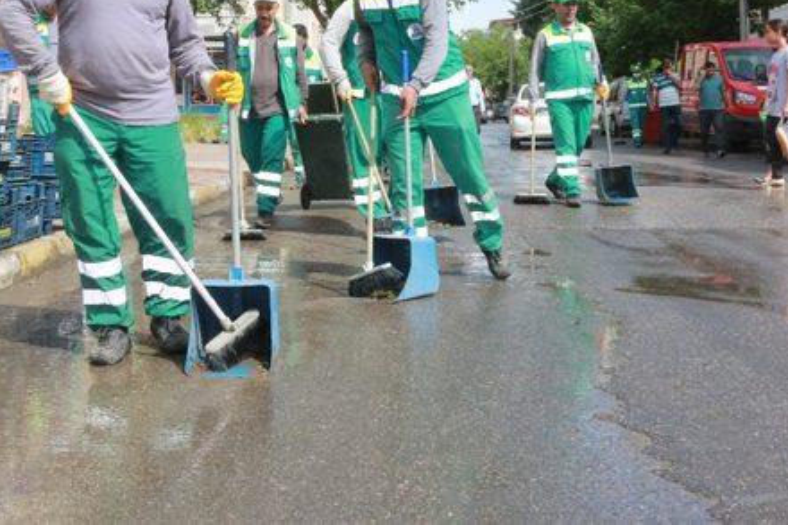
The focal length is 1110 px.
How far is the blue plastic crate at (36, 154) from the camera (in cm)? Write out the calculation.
Opposite edges: (38, 135), (38, 179)
Physical span ≈ 31.7 cm
Span in pixels = 179 − 135 = 44 px
Distance = focal length × physical span / span in pixels = 1110 × 31.7 / 44 = 799.7 cm
